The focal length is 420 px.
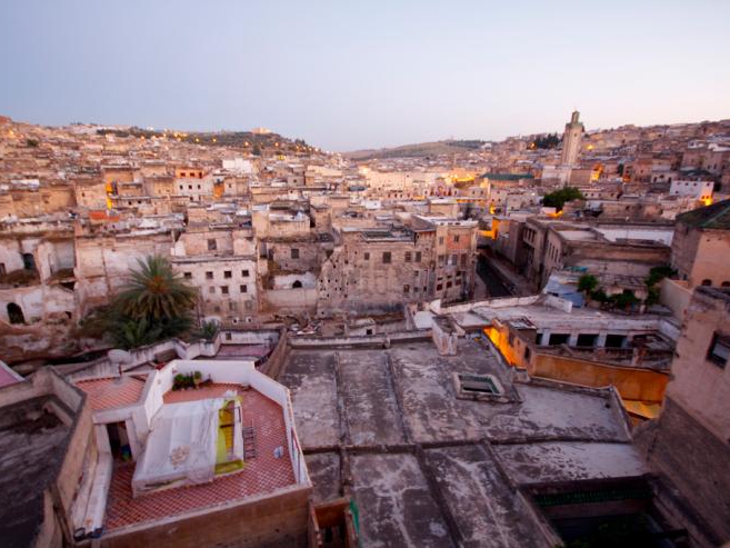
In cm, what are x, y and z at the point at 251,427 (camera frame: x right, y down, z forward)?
(-309, 417, 1120)

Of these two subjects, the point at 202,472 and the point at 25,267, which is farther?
the point at 25,267

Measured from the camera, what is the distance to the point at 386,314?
30.8m

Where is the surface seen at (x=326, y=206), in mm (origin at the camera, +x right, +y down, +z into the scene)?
(-3333, -5750, 35099)

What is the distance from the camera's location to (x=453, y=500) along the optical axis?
1062cm

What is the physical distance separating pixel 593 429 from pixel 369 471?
7.59m

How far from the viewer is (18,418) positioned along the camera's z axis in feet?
32.3

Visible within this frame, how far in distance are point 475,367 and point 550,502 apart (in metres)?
6.63

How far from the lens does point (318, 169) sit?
210 feet

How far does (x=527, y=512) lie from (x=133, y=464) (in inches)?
374

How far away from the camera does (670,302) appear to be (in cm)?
2326

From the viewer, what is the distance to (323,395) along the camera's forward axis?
14812 millimetres

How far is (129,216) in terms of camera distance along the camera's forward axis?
1270 inches

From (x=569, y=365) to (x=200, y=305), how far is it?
21.5m

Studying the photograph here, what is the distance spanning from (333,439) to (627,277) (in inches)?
838

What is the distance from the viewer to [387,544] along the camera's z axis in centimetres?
941

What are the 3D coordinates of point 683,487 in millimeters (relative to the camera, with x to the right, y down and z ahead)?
(7975, 5344, 10658)

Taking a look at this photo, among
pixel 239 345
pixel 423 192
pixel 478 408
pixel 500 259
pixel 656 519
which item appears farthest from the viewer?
pixel 423 192

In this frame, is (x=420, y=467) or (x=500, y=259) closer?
(x=420, y=467)

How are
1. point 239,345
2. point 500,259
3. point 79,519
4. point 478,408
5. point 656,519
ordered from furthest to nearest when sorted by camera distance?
point 500,259, point 239,345, point 478,408, point 656,519, point 79,519

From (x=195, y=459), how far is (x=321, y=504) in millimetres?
3046

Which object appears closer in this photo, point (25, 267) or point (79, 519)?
point (79, 519)

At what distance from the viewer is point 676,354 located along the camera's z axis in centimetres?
1103
